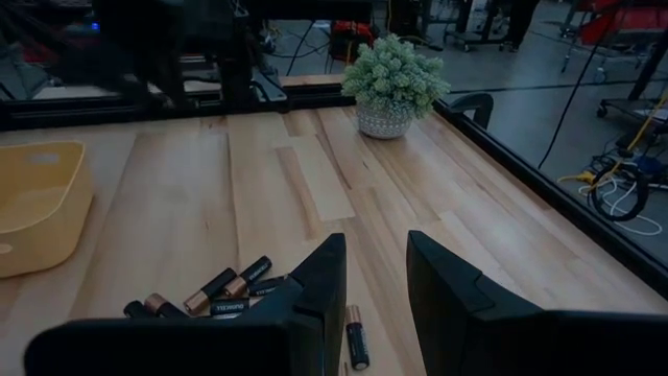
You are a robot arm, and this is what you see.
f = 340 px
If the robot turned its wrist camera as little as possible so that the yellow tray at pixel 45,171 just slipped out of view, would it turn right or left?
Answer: right
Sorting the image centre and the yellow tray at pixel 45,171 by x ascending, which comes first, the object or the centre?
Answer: the object
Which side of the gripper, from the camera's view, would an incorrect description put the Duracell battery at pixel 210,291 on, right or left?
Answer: right
